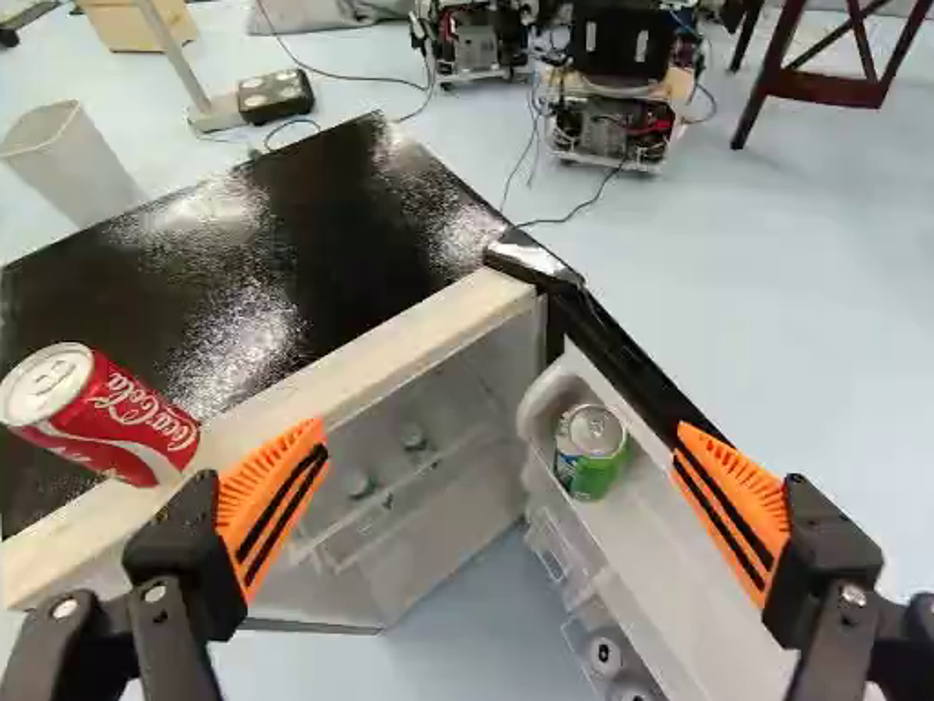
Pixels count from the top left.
* **the red can at pixel x=111, y=416 physical width (cm):** 5.9
* **proximity winner the green can at pixel x=590, y=456 vs the red can at pixel x=111, y=416:** red can
* **the fridge distance to camera (cm):** 46.1
